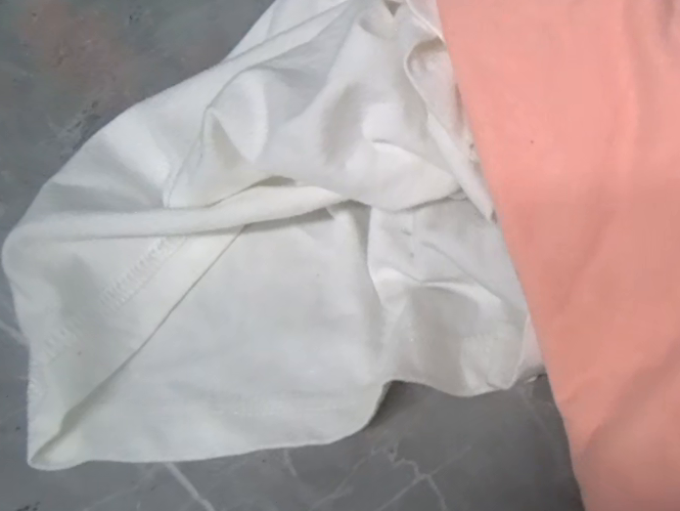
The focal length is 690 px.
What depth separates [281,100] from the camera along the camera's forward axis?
22.6cm

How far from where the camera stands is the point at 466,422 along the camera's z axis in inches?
8.16

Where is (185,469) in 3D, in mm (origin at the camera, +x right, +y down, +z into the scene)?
(-42, 60, 230)

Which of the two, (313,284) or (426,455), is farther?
(313,284)

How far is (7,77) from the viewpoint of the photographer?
0.41 meters

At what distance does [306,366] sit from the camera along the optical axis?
9.30 inches

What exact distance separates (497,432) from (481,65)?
101mm

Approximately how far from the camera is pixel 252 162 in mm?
232

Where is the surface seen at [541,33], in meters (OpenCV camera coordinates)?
(0.055, -0.057, 0.179)

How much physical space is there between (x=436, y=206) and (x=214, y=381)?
89 mm

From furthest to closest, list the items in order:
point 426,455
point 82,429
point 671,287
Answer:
point 82,429
point 426,455
point 671,287

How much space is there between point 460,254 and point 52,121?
0.23 metres

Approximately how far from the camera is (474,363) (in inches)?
8.31

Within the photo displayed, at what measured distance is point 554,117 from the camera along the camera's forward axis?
6.87 inches

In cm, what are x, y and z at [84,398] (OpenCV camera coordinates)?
(-7.4, 4.2, 25.0)

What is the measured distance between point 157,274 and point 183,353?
0.106 feet

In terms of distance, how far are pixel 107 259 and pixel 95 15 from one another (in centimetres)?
21.2

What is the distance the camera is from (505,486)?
0.19 metres

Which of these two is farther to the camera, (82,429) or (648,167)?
(82,429)

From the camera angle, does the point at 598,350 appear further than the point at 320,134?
No

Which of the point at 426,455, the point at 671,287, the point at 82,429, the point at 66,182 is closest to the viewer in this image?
the point at 671,287

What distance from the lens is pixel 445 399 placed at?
0.703 feet

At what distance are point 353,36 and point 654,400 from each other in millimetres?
127
